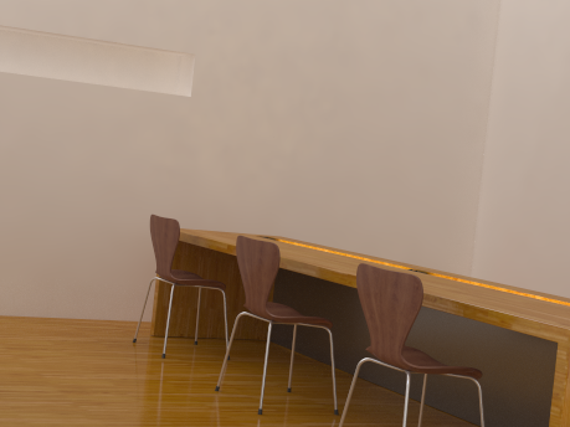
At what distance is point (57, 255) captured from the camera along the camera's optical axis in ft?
20.7

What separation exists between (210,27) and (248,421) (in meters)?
3.06

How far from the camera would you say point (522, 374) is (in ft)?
15.0

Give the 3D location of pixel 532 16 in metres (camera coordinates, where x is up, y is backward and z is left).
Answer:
(1.30, -7.41, -1.62)

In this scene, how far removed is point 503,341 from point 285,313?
918 mm

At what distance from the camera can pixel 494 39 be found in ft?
25.2

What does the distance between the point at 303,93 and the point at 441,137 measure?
110cm

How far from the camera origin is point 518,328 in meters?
3.53

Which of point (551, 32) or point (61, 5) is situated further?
point (551, 32)

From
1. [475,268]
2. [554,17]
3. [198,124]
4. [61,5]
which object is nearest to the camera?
[61,5]

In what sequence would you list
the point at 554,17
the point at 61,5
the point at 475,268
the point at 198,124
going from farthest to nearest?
the point at 475,268 > the point at 554,17 > the point at 198,124 > the point at 61,5

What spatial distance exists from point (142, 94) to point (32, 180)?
0.84m

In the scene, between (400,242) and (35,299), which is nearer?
(35,299)

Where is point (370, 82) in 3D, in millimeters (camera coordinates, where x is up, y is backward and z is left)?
(857, -7249, -555)

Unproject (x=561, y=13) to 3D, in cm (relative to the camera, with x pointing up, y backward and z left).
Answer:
(128, -716, -175)

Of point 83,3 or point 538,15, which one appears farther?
point 538,15

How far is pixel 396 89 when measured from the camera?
735cm

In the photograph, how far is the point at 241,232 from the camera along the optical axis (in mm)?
6885

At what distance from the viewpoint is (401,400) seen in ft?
16.9

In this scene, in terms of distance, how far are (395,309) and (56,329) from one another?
2.75m

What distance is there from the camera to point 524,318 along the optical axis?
3511mm

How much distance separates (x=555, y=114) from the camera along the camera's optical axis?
7148 millimetres

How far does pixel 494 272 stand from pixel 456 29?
165cm
